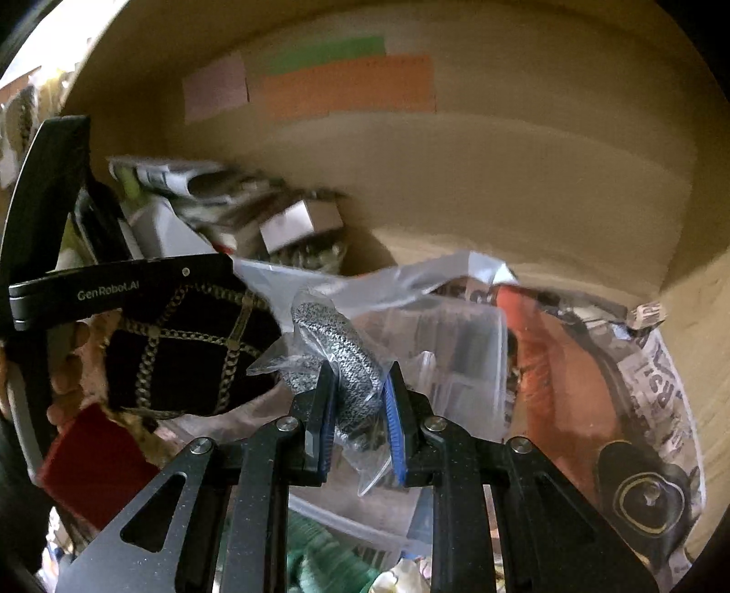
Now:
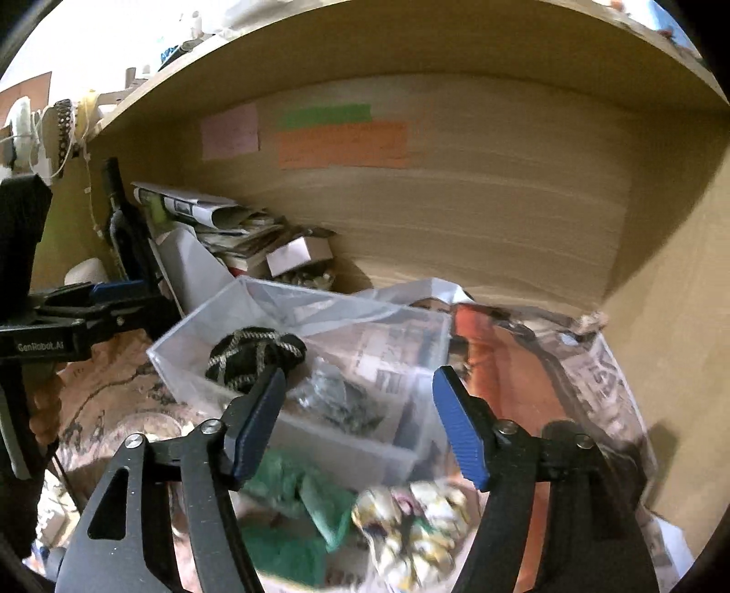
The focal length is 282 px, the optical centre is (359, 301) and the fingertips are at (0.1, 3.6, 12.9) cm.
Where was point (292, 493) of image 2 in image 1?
[289, 577]
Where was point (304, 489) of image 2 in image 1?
[304, 573]
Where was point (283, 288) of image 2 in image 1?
[278, 271]
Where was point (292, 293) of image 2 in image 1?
[291, 276]
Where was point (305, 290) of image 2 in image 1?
[305, 273]
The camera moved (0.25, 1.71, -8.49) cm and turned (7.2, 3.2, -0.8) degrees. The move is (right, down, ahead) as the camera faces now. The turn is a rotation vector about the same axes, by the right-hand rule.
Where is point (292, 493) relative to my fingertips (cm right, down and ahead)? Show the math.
In image 1: (289, 577)
Lens distortion: too large to triangulate
Depth by eye ~ 14.6 cm
Right of the camera ~ -4.3 cm
Down from the camera ~ 12.3 cm
Offset = (right, down, depth) - fingertips = (-4.3, 12.3, 14.6) - (0.1, 3.6, 12.9) = (-4.4, 8.7, 1.7) cm
Between the fingers? no
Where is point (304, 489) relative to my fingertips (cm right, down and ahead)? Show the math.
In image 1: (304, 573)
Lens distortion: too large to triangulate
Depth by eye ~ 15.1 cm
Right of the camera ~ -3.5 cm
Down from the camera ~ 12.3 cm
Offset = (right, down, depth) - fingertips = (-3.5, 12.3, 15.1) - (0.1, 3.6, 12.9) = (-3.6, 8.7, 2.2) cm
Between the fingers? no
